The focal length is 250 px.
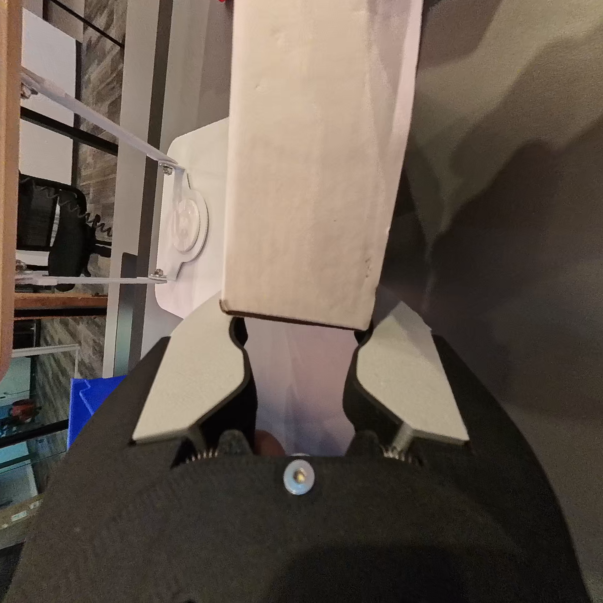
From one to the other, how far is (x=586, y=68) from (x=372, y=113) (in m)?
0.12

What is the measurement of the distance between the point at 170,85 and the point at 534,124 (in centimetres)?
42.7

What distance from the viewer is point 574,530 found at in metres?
0.11

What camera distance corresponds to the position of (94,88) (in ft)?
9.66

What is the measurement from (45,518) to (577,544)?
0.638 ft

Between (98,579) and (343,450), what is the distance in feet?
0.57

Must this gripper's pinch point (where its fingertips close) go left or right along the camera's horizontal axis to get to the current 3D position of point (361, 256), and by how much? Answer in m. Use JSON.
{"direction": "right", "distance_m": 0.019}

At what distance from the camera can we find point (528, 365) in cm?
12.3

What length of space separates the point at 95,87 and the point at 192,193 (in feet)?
13.70

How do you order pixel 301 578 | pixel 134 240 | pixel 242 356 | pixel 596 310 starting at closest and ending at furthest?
pixel 301 578 < pixel 242 356 < pixel 596 310 < pixel 134 240

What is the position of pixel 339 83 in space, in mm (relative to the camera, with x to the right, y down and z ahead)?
(11, -61, 70)

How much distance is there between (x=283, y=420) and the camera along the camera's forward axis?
0.723ft

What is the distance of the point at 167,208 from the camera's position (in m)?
0.34

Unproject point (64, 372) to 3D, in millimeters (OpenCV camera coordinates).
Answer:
(-3618, 1076, 3862)

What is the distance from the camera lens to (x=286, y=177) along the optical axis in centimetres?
7.6

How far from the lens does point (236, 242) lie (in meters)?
0.08

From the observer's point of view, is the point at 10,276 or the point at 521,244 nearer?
the point at 521,244

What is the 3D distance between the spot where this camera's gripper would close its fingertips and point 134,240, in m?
0.41

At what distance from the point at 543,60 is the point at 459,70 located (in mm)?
37

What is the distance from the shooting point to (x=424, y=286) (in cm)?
15.1

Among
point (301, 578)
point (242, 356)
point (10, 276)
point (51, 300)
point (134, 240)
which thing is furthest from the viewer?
point (51, 300)

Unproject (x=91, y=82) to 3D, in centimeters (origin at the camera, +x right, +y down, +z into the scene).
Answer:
(-251.0, -261.9, 302.0)

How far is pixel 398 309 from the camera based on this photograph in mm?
101

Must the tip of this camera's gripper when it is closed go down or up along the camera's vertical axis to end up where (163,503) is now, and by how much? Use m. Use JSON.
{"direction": "down", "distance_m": 0.047}

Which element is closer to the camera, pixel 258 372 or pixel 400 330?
pixel 400 330

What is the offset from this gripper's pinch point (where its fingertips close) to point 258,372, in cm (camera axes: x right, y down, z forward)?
(-4.1, 7.8, 9.8)

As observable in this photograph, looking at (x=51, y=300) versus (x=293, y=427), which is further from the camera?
(x=51, y=300)
